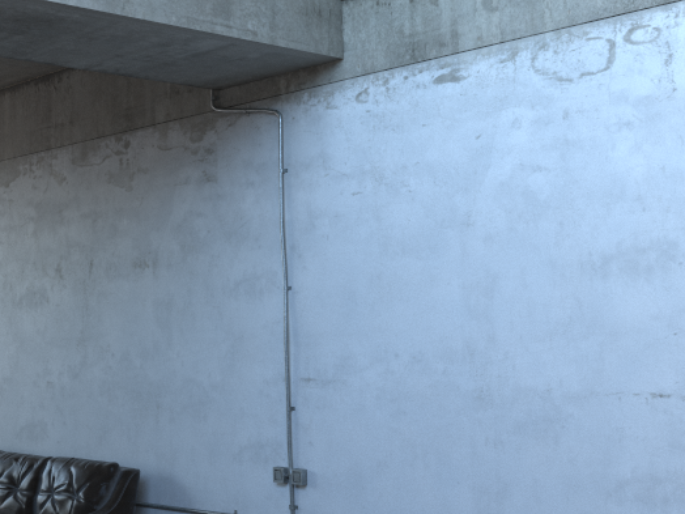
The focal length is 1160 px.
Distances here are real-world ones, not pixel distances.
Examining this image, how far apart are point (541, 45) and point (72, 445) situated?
4.62 metres

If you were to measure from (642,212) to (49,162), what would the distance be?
491cm

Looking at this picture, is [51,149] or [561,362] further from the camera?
[51,149]

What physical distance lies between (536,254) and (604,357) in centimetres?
59

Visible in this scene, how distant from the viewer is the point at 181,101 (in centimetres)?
761

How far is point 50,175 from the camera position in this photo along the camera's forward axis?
867 centimetres

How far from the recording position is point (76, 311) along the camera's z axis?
8377mm

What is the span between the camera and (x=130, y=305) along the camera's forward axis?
7.94 metres

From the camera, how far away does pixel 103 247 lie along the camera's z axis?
8169 mm

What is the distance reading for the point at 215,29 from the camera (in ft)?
19.4

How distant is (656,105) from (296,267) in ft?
7.83

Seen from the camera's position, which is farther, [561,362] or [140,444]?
[140,444]

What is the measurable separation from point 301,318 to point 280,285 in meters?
0.26

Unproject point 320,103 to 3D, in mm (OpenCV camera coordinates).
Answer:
(-126, -891, 6733)

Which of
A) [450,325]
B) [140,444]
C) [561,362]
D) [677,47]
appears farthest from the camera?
[140,444]

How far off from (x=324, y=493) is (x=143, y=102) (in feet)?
9.77

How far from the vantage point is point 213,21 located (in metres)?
5.89

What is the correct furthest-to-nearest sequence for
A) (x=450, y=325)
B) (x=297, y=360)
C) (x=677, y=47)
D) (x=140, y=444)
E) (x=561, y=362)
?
(x=140, y=444) > (x=297, y=360) > (x=450, y=325) > (x=561, y=362) > (x=677, y=47)

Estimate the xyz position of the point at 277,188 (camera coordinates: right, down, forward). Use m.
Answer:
(-0.39, -0.41, 6.97)

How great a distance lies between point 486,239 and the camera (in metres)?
5.93

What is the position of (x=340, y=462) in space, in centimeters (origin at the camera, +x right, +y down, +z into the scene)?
(-2, 114, 658)

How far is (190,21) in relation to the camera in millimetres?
5777
